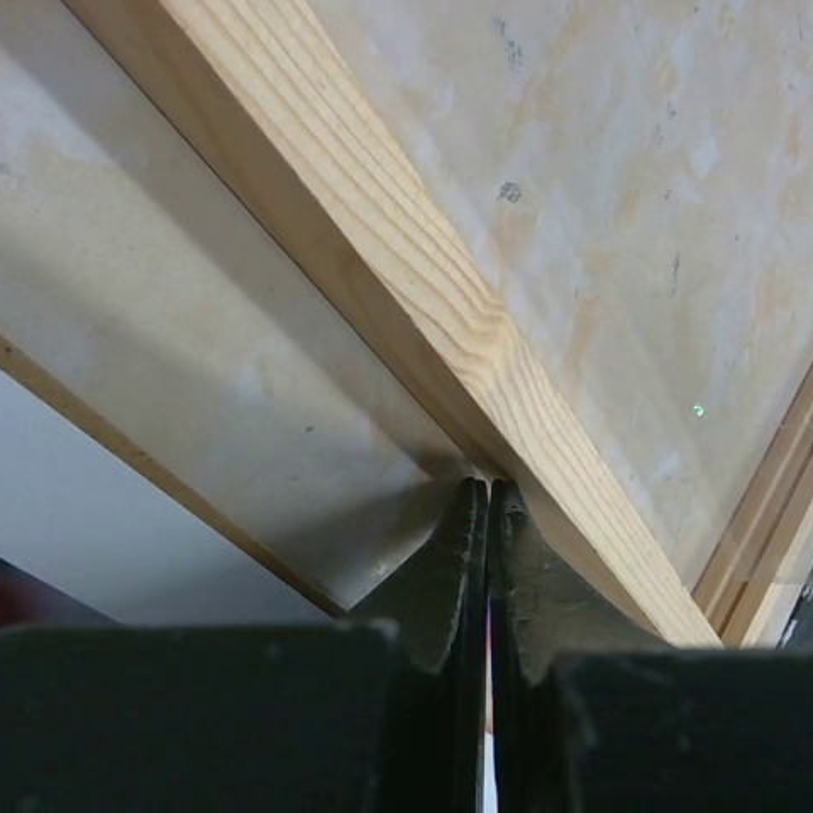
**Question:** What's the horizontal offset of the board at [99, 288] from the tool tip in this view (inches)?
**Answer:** Left: 1.9 inches.

